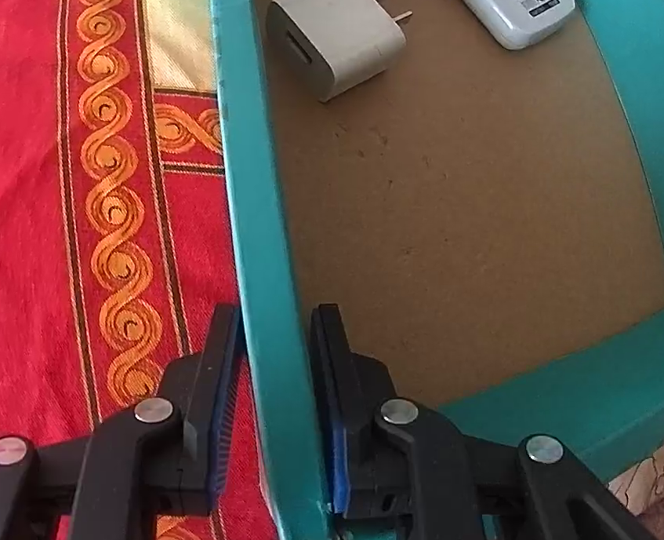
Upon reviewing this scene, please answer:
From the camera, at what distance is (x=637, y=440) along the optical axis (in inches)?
4.07

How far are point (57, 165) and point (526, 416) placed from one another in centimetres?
15.1

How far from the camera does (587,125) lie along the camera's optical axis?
172 millimetres

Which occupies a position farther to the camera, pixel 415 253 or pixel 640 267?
pixel 640 267

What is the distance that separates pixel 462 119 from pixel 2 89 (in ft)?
0.51

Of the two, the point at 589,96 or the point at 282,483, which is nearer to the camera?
the point at 282,483

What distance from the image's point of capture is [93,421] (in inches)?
4.53

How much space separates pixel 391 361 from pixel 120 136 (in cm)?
10.3

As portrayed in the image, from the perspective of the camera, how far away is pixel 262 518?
0.396ft

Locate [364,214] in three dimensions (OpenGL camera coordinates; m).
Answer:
(0.010, 0.016, -0.142)

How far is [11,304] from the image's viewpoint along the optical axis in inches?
4.45

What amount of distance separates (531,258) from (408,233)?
4.6cm

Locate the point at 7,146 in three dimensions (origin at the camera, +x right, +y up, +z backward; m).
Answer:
(-0.098, 0.035, -0.118)

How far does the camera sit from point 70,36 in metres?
0.13

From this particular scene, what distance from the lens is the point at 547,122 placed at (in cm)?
16.6

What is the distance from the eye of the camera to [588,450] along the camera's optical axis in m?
0.10

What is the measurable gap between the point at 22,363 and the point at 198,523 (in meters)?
0.07

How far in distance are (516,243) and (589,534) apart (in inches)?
4.25

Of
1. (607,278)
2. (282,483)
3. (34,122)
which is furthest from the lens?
(607,278)

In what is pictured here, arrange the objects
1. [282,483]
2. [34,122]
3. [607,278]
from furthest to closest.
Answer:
1. [607,278]
2. [34,122]
3. [282,483]

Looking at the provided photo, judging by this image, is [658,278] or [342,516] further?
[658,278]

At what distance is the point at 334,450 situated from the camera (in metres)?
0.08

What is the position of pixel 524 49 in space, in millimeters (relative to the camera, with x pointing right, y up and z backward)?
(82, 86, -171)
